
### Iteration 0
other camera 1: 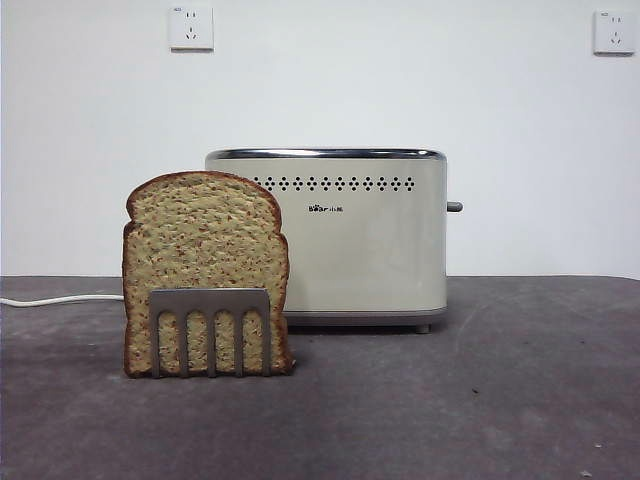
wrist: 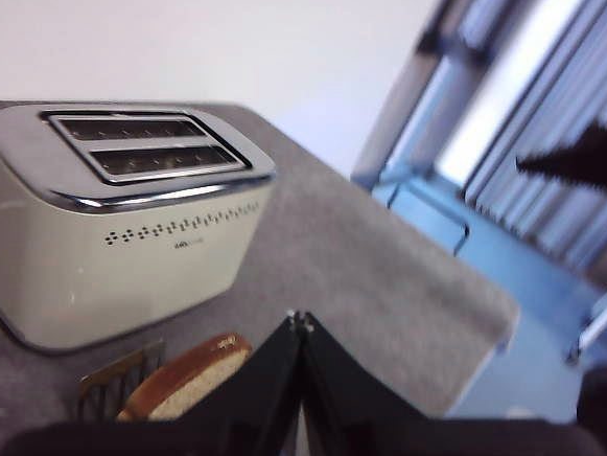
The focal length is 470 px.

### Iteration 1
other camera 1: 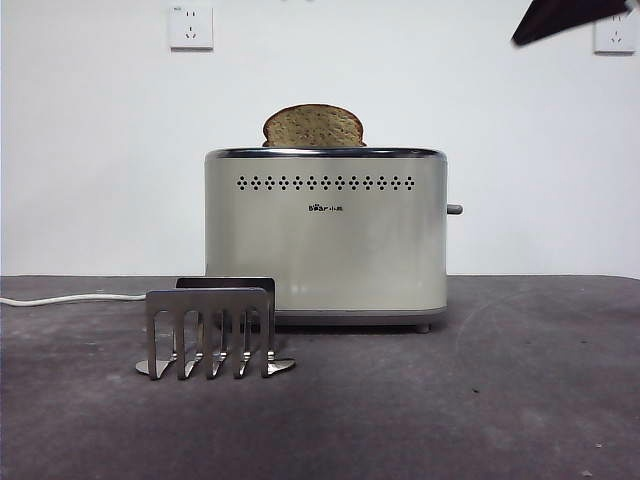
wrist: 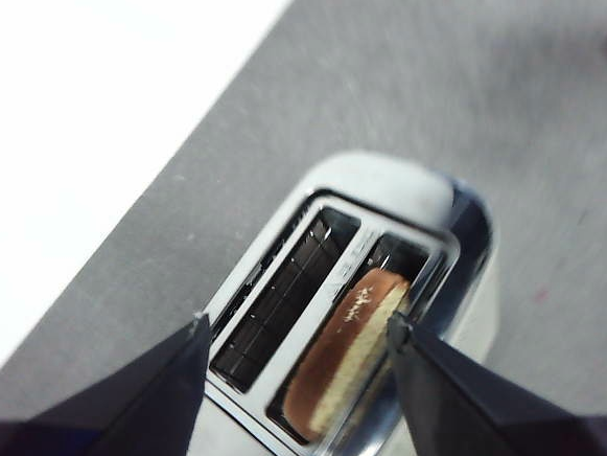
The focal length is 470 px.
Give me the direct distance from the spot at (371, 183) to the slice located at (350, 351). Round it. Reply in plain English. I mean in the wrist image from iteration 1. approx 5 inches
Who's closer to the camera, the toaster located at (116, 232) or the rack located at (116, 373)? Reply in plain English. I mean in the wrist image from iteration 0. Going with the toaster.
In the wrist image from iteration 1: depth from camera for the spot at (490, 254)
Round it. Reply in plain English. Roughly 12 inches from the viewpoint.
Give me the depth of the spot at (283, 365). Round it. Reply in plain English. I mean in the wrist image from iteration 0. 4 inches, roughly.
